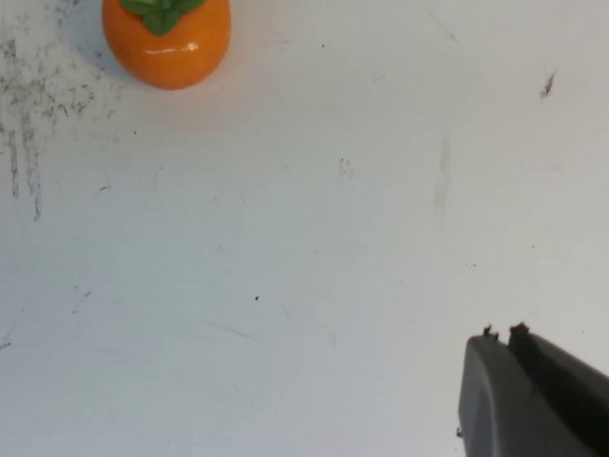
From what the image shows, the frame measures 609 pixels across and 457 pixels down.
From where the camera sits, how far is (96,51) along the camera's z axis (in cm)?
41.0

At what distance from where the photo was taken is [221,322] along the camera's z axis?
0.37m

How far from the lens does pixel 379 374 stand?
364mm

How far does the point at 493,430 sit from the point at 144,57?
330 millimetres

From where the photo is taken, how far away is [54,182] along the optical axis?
385 millimetres

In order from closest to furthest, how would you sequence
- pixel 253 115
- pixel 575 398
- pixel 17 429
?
pixel 575 398
pixel 17 429
pixel 253 115

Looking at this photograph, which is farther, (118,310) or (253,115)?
(253,115)

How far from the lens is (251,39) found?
0.42 m

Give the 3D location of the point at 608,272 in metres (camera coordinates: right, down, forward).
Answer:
(0.198, 0.029, 0.387)

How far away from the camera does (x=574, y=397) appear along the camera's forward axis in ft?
0.29

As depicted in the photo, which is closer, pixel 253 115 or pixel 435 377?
pixel 435 377

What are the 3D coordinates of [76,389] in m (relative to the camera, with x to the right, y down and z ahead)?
(-0.142, 0.101, 0.353)

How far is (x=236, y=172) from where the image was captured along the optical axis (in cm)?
39.3

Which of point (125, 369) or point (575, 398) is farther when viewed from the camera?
point (125, 369)

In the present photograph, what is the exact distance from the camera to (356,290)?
376 millimetres

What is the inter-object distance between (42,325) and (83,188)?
0.307 ft

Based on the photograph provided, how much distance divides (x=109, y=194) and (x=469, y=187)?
24.4 centimetres

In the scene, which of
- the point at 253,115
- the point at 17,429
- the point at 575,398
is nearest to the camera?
the point at 575,398

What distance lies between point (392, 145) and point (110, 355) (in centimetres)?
23.4

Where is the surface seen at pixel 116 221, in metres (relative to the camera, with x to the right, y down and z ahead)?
(-0.126, -0.004, 0.380)

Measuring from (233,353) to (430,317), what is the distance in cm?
12.9

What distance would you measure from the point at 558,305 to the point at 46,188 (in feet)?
1.14

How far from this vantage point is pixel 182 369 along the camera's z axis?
35.9 cm
